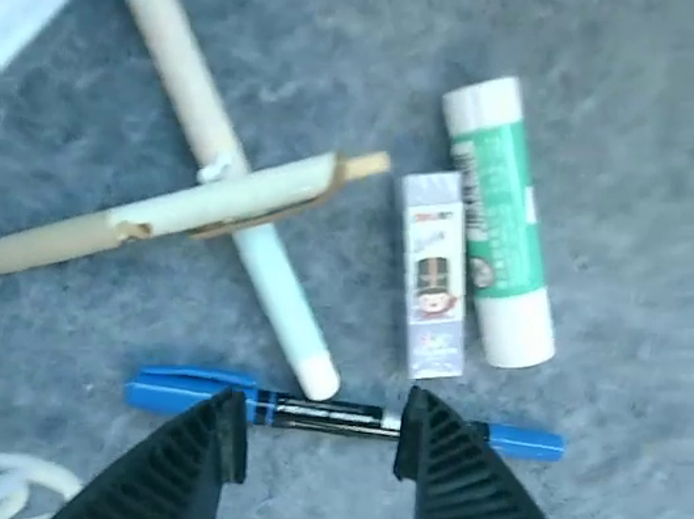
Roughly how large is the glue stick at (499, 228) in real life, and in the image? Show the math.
True size ≈ 8.0 cm
Edge pixels: (479, 83), (518, 365)
Apparent size = √((518 - 479)² + (365 - 83)²) = 285 px
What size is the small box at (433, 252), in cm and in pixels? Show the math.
True size ≈ 5.9 cm
Edge pixels: (431, 175), (438, 376)
Apparent size = √((438 - 431)² + (376 - 175)²) = 201 px
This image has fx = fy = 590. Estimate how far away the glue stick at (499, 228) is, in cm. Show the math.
Depth = focal length · true size / apparent size = 590 · 8.0 / 285 = 16.6 cm
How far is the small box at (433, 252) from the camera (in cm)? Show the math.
Depth = focal length · true size / apparent size = 590 · 5.9 / 201 = 17.3 cm
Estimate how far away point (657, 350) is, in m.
0.192
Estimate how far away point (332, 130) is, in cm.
17.6
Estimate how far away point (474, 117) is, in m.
0.162
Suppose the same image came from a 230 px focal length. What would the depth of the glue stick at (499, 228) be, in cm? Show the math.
Depth = focal length · true size / apparent size = 230 · 8.0 / 285 = 6.5 cm
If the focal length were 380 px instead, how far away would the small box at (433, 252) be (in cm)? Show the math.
Depth = focal length · true size / apparent size = 380 · 5.9 / 201 = 11.2 cm
